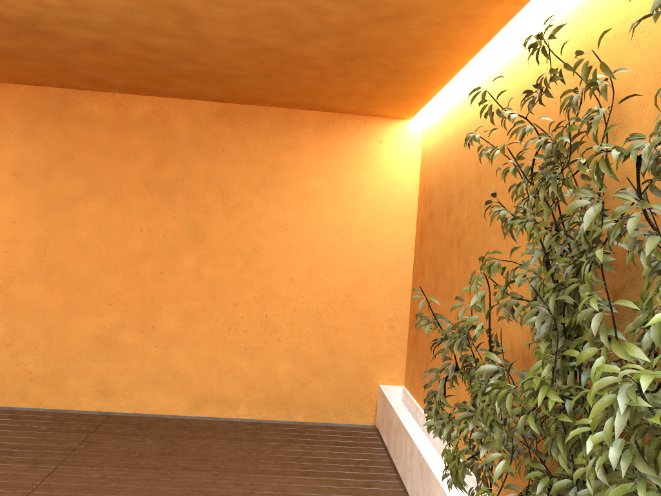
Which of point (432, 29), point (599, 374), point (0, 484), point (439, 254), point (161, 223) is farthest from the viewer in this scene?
point (161, 223)

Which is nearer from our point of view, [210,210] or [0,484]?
[0,484]

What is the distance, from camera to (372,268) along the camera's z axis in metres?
5.57

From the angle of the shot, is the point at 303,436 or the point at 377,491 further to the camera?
the point at 303,436

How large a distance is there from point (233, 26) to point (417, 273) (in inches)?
112

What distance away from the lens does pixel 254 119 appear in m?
5.47

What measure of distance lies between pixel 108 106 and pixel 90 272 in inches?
61.7

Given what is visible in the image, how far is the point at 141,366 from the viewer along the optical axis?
542 centimetres

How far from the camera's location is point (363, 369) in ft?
18.3

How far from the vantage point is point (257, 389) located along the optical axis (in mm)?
5506

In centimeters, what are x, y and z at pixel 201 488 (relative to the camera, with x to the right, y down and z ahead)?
(-88, 164, 390)

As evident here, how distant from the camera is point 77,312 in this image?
537 cm

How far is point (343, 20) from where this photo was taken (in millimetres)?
3242

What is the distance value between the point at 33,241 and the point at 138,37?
2549 mm

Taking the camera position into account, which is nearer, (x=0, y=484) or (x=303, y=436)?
(x=0, y=484)

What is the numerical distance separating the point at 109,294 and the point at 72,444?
1.42m

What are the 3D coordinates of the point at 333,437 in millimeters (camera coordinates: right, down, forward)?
(26, 1694, 5118)

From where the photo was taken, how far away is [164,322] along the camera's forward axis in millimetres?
5434

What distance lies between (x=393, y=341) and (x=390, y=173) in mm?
1643

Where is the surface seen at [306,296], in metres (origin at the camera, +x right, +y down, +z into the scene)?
(-0.23, 0.46, 5.53)

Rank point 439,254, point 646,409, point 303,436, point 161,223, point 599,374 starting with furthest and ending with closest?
point 161,223 → point 303,436 → point 439,254 → point 599,374 → point 646,409

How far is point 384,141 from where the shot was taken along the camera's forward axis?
5.56 m

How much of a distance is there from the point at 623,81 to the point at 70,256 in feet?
15.8
